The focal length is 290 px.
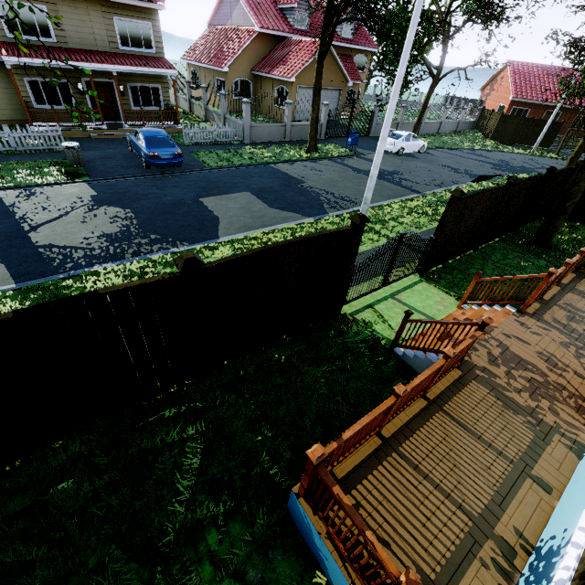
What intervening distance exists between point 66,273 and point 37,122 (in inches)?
604

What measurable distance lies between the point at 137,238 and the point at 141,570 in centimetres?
842

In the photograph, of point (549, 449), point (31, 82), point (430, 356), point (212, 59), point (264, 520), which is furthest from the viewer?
point (212, 59)

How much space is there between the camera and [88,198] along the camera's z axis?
11188 millimetres

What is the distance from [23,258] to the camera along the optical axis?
315 inches

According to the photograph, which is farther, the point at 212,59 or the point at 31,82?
the point at 212,59

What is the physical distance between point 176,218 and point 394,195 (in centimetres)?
1073

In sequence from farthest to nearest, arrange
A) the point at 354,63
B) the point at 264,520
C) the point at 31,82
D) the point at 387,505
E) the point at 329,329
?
the point at 354,63, the point at 31,82, the point at 329,329, the point at 264,520, the point at 387,505

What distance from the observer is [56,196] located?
11039 millimetres

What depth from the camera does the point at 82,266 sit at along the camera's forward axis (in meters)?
8.01

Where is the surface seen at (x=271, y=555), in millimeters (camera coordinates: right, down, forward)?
(-264, 3227, 3592)

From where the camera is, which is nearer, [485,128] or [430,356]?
[430,356]

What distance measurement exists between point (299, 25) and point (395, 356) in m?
33.7

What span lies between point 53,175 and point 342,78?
24663 mm

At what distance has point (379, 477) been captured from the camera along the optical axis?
3.69 metres

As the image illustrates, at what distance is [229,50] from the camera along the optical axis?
2598cm

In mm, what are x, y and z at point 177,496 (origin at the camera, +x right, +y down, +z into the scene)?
(-1559, 2776, 3975)

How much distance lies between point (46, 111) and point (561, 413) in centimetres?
2509

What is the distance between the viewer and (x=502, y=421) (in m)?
4.47

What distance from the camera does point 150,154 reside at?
43.5ft

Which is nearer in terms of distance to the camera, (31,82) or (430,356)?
(430,356)

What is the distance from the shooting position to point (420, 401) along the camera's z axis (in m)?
4.60

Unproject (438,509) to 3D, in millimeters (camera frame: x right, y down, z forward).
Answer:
(1736, 2585, 3482)
